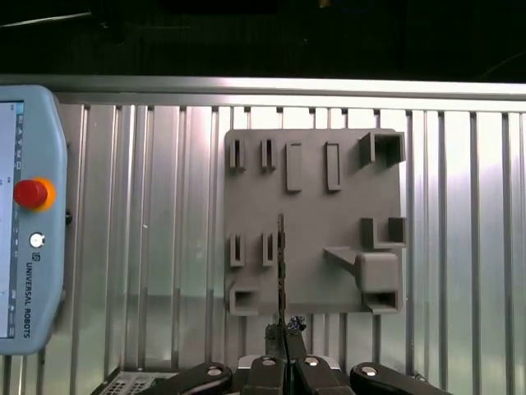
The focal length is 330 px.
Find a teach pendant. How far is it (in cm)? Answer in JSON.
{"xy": [25, 272], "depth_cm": 34.6}
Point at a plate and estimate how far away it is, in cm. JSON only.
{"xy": [329, 223], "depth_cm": 38.2}
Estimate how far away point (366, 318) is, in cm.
38.4
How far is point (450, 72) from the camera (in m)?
1.179
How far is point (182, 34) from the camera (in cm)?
117.2
